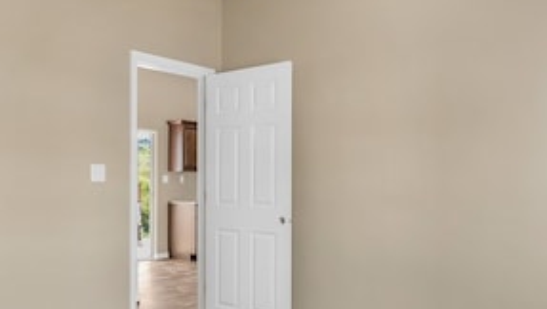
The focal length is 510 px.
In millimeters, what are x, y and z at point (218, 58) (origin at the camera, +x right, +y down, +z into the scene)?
(-512, -837, 4462)

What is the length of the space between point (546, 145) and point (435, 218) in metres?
0.73

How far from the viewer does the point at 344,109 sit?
3813mm

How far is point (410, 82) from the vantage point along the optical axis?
3.55 meters

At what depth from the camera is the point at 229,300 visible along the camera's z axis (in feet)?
13.5

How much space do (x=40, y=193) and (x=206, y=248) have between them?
162 centimetres

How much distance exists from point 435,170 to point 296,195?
1030 mm

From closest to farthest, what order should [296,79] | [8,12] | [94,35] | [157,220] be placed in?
[8,12]
[94,35]
[296,79]
[157,220]

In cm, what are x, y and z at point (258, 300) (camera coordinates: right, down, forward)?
(-14, 114, 396)

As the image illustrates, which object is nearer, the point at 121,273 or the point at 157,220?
the point at 121,273

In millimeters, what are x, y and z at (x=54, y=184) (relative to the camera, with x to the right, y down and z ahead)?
(-1429, 192, 3103)

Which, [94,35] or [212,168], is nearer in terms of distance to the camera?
[94,35]

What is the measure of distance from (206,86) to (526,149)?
7.66 ft

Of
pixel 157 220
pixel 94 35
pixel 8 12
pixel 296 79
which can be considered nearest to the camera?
pixel 8 12

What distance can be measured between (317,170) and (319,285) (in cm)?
85

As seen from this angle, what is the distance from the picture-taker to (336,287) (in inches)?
149

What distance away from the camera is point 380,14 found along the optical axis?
3.67 m

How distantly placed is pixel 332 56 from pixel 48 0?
2019 millimetres

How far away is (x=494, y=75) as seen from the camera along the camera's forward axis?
10.7 feet

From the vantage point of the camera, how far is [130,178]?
3616mm

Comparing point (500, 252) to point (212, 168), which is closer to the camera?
point (500, 252)

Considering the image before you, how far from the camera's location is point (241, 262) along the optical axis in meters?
4.07

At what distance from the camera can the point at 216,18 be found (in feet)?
14.6
